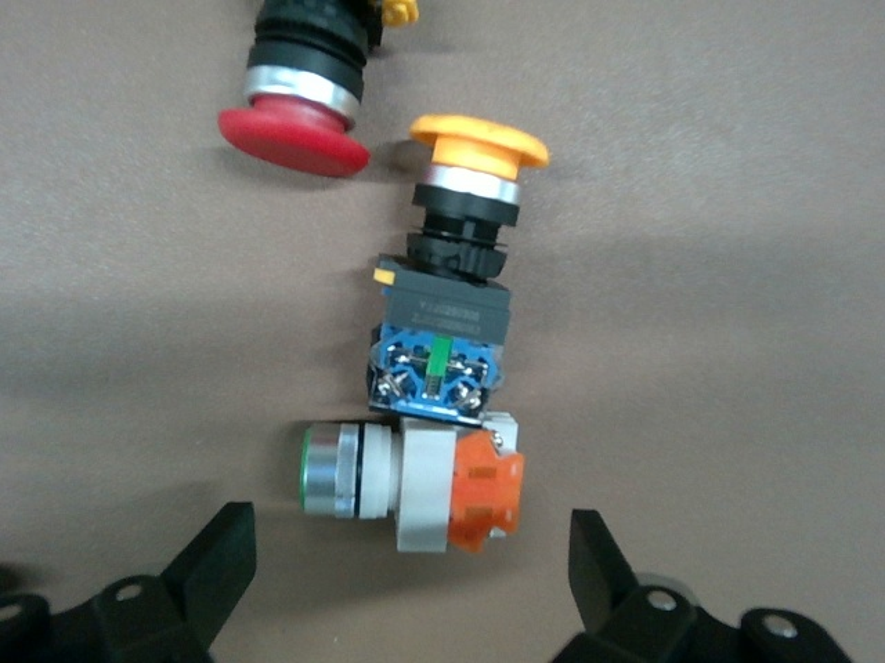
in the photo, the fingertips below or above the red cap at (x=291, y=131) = below
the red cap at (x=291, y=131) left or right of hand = left
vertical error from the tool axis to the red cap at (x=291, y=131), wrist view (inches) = 4.5 up
